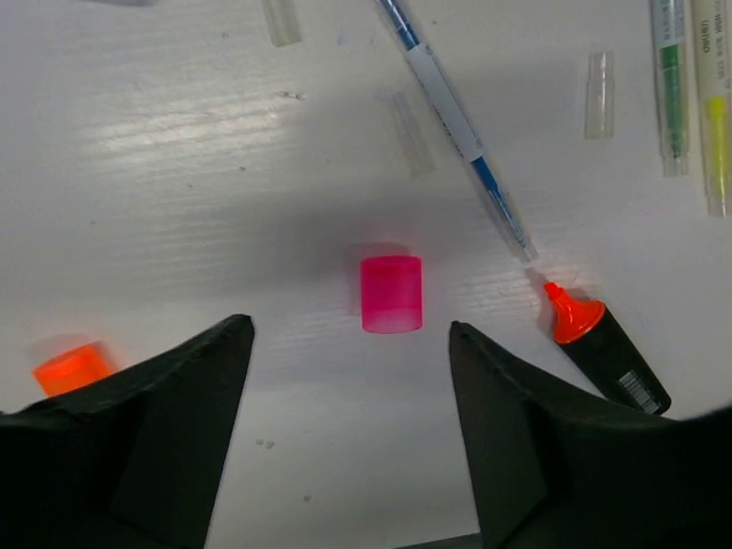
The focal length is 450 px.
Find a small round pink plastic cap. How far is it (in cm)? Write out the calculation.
Pixel: (390, 279)
Endpoints: (390, 256), (392, 333)
Span in pixels = √((392 - 390)² + (333 - 256)²) = 77 px
Physical span ≈ 3.3 cm
Distance = focal length · physical span / span in pixels = 450 · 3.3 / 77 = 19.3 cm
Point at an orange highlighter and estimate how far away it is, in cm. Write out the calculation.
Pixel: (588, 332)
Endpoints: (579, 367), (625, 333)
Span in pixels = √((625 - 579)² + (367 - 333)²) = 57 px
Physical span ≈ 2.6 cm
Distance = focal length · physical span / span in pixels = 450 · 2.6 / 57 = 20.5 cm
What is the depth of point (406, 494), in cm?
23.8
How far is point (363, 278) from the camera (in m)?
0.19
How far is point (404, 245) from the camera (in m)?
0.20
